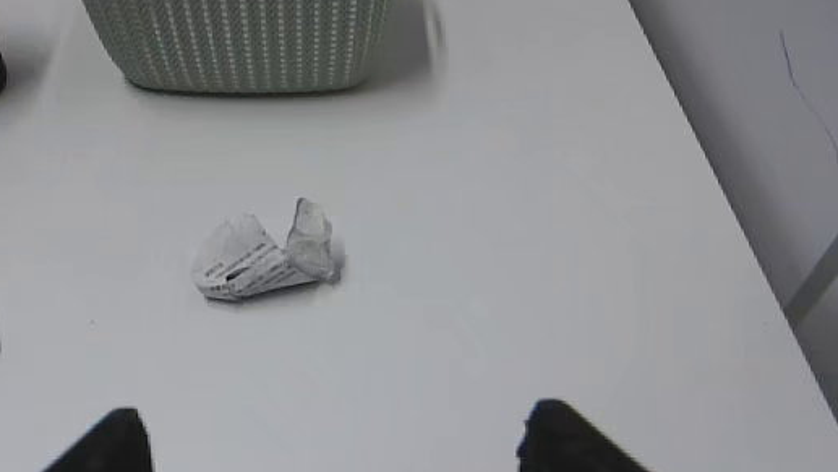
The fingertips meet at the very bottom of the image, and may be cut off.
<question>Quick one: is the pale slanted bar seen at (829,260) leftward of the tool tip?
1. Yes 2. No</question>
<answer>2.</answer>
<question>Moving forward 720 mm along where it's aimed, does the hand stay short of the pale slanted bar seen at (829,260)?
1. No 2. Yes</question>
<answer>1.</answer>
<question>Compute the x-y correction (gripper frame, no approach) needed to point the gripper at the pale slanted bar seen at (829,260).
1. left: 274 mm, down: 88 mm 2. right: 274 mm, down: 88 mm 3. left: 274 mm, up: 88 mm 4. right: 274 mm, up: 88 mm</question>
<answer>2.</answer>
